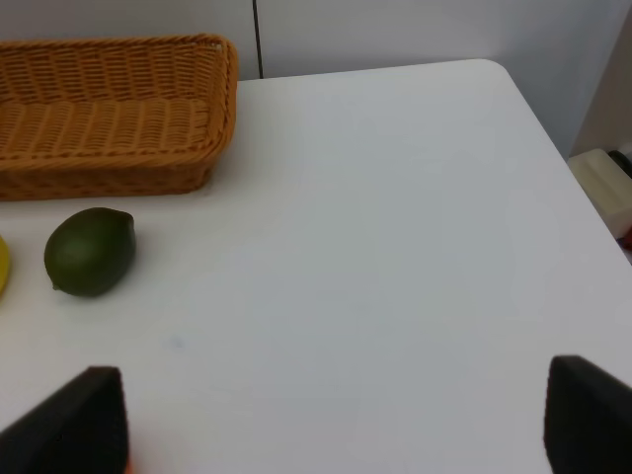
Question: What's the distance from my viewpoint to the spot at x=479, y=323?
a: 444 millimeters
b: 243 millimeters
c: 810 millimeters
d: 1478 millimeters
Answer: a

Question: Tell me the distance from the viewpoint to the spot at x=304, y=23.
a: 663 millimeters
b: 330 millimeters
Answer: a

Question: Say how much deeper the spot at x=501, y=96 sits than the spot at x=211, y=279.
a: 278 millimeters
b: 166 millimeters
Answer: b

Question: Judging from the image, how far is the spot at x=479, y=323 from the spot at x=41, y=70?
a: 503 millimeters
b: 232 millimeters
Answer: a

Question: Along the viewing direction, how far away is the spot at x=41, y=70?
a: 624 millimeters
b: 1227 millimeters
Answer: a

